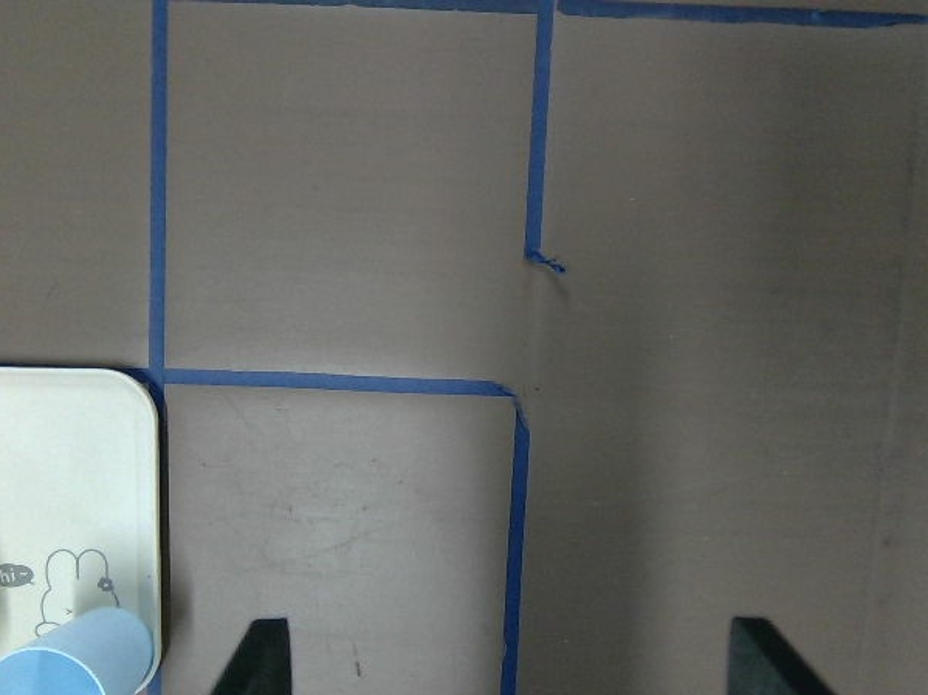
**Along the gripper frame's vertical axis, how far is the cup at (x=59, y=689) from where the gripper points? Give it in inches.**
Down 7in.

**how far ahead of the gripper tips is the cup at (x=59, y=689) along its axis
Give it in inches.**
11in.

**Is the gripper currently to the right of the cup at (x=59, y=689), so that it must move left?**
Yes.

